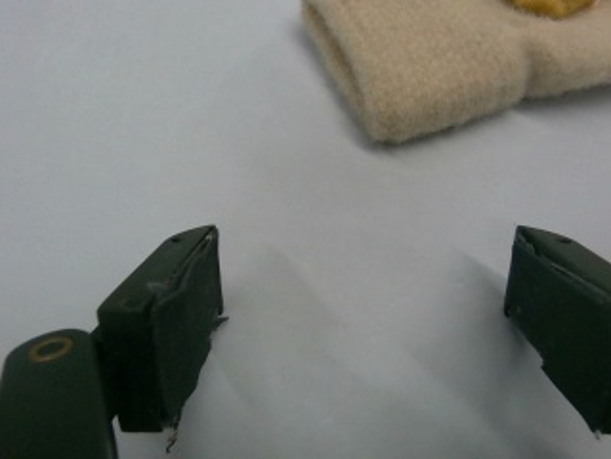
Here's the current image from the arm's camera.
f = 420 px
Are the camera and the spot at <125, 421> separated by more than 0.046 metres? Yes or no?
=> yes
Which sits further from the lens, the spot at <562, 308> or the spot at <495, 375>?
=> the spot at <495, 375>
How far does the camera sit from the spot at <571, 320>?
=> 0.069 metres
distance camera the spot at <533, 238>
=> 0.082 metres
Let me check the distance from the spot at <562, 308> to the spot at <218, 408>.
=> 0.076 metres
